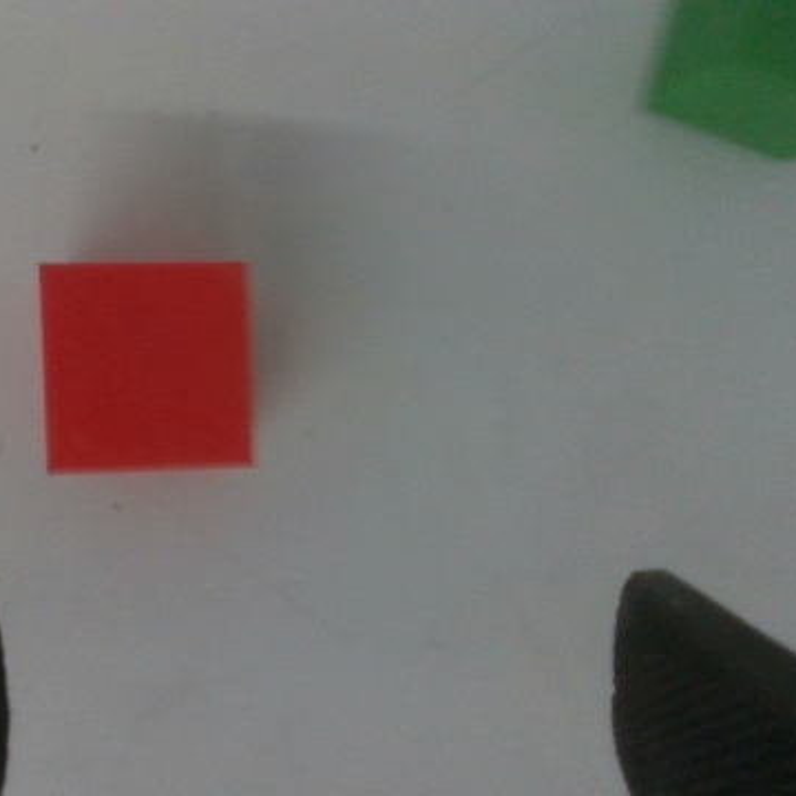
Pushing it away from the image centre, which direction does the green cube @ (786, 65) go: left or right?

right

To open up the sideways distance to the green cube @ (786, 65), should the arm shift right or left as seen by the wrist camera?

left

